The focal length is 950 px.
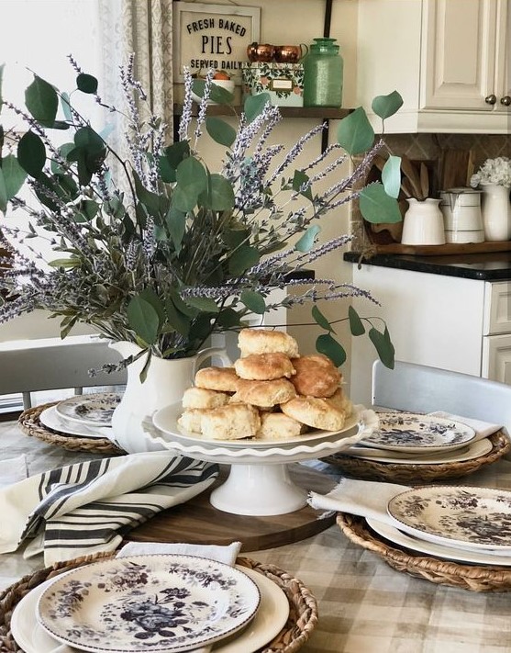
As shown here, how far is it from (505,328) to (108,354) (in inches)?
59.3

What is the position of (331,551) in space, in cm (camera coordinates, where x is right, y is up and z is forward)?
(9, -28, 117)

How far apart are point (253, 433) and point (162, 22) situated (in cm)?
219

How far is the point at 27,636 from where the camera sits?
867mm

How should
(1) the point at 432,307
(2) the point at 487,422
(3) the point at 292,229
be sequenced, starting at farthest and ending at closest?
(1) the point at 432,307, (2) the point at 487,422, (3) the point at 292,229

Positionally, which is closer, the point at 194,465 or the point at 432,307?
the point at 194,465

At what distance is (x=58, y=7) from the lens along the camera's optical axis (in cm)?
310

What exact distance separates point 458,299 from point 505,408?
4.67ft

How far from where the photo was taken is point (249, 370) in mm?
1237

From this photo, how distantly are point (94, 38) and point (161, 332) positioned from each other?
6.59 feet

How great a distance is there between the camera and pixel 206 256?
1381 millimetres

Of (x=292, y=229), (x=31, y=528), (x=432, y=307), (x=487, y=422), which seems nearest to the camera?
(x=31, y=528)

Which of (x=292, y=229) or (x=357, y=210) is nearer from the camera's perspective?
(x=292, y=229)

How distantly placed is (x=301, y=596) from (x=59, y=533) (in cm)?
35

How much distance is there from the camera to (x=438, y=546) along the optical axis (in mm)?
1098

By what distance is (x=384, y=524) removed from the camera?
3.76 feet

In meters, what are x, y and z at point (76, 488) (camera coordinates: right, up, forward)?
(-0.23, -0.21, 1.24)

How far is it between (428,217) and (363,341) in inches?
20.6

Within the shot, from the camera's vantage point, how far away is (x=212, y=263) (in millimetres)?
1409

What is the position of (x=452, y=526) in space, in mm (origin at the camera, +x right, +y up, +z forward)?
(241, -244, 1163)

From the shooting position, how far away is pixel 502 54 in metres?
3.44

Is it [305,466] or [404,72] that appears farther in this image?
[404,72]

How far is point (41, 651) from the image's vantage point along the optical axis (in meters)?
0.84
